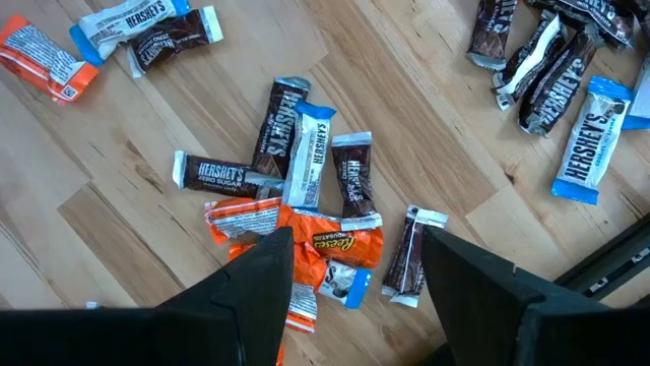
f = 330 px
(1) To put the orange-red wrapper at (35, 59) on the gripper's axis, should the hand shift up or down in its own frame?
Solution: up
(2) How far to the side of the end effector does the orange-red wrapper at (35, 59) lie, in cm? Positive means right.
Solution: -23.9
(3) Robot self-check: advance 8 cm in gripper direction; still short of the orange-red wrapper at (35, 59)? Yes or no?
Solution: yes
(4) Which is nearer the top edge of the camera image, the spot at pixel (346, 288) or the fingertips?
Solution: the fingertips
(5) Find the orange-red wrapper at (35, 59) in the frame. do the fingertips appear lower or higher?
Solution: lower
